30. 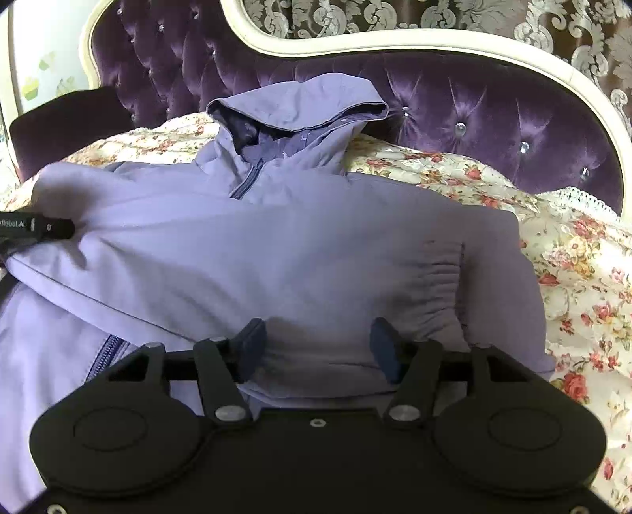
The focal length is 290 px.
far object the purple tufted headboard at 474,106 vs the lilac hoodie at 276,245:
the purple tufted headboard
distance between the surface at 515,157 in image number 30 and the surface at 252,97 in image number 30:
0.361m
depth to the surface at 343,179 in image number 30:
0.241m
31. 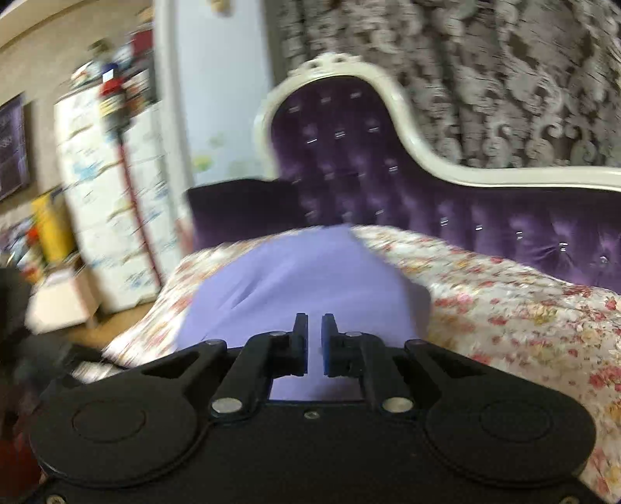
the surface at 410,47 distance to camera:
0.505m
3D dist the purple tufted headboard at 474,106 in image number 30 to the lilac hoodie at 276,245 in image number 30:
0.321m
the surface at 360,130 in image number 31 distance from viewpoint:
0.689m
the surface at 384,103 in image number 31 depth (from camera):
0.645m
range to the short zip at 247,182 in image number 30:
0.251m
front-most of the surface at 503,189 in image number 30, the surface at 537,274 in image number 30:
the surface at 537,274 in image number 30
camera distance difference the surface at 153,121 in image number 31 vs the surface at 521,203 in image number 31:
0.586m
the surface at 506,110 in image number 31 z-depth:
0.397m
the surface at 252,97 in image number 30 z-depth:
0.350m
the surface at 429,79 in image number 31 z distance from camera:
0.511m
